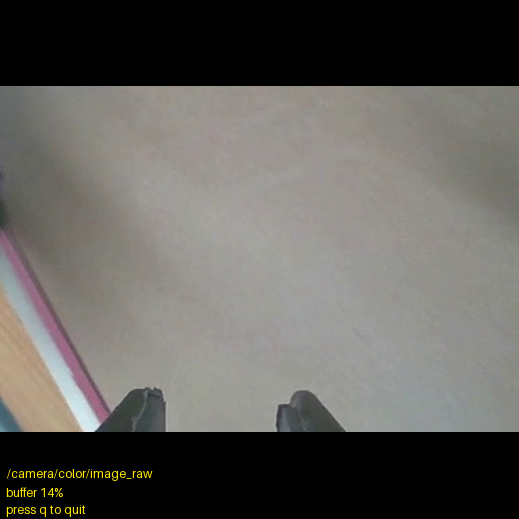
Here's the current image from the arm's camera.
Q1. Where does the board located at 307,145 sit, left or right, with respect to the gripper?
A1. right

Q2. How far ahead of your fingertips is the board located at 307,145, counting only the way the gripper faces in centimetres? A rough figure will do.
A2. 9 cm

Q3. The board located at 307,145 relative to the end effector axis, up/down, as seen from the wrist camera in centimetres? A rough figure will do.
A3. up by 2 cm

